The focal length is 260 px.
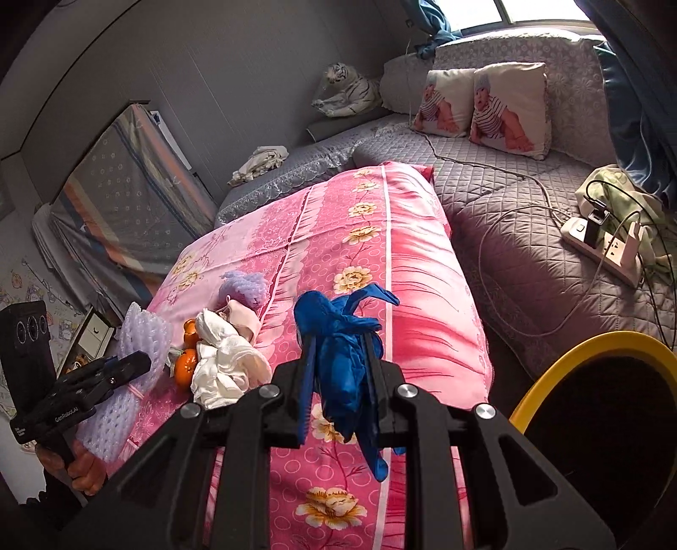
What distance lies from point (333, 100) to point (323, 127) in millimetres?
273

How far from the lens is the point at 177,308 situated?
503 mm

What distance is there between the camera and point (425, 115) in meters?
1.086

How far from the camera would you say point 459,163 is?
752mm

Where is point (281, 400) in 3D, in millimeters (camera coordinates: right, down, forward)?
(-19, 41, 77)

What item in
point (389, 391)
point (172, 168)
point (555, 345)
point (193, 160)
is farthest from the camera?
point (193, 160)

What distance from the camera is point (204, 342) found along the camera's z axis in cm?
32.2

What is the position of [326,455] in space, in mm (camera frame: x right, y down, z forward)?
(-10, 150, 178)

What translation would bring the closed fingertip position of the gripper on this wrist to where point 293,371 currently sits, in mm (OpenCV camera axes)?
(-18, 0, -35)

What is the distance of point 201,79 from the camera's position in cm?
162.3

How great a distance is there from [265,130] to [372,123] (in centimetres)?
98.4

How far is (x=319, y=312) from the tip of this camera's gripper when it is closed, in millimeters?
21

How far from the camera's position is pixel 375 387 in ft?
0.265

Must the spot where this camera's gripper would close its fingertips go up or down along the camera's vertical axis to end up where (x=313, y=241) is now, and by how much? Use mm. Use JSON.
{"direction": "up", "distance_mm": 94}

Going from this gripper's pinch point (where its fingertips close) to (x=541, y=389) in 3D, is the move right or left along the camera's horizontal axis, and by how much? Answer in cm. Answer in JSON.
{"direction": "right", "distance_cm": 18.0}

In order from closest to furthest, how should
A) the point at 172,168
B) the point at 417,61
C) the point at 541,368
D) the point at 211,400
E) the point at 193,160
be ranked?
the point at 211,400 → the point at 541,368 → the point at 417,61 → the point at 172,168 → the point at 193,160

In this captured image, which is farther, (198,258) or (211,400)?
(198,258)

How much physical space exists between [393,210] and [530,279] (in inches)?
11.67

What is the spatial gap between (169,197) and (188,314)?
5.895ft

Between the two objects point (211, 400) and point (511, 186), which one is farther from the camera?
point (511, 186)

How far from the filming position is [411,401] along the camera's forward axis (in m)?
0.071

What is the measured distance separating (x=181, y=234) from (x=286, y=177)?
114.7 cm

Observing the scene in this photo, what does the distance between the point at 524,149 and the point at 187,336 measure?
1072 millimetres

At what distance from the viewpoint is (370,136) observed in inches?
56.64

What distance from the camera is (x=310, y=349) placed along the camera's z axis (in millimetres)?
108

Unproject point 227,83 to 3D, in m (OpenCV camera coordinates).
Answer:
(-1.005, -1.728, 1.719)

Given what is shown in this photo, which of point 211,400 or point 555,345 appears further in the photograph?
point 555,345
